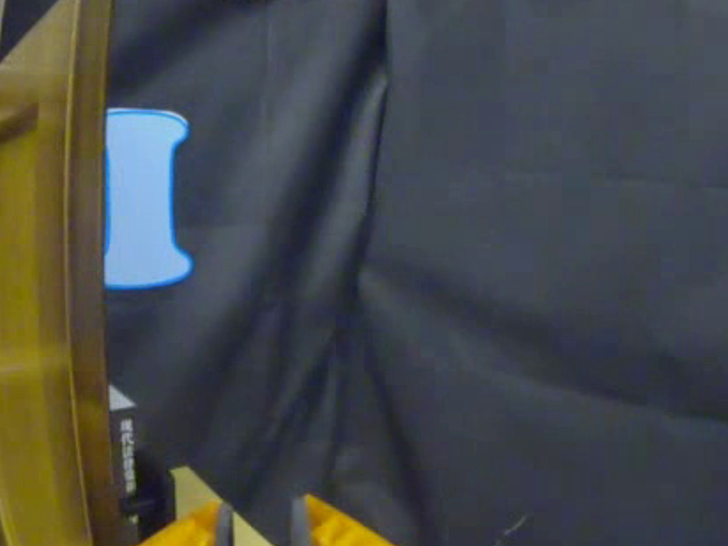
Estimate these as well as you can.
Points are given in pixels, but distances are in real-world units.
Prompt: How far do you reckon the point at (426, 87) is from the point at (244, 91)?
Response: about 12.9 inches

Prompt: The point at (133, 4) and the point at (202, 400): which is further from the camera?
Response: the point at (202, 400)

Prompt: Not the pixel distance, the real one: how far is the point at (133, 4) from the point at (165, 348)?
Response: about 25.5 inches

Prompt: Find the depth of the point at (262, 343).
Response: about 38.7 inches

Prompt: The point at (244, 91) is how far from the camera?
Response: about 36.2 inches

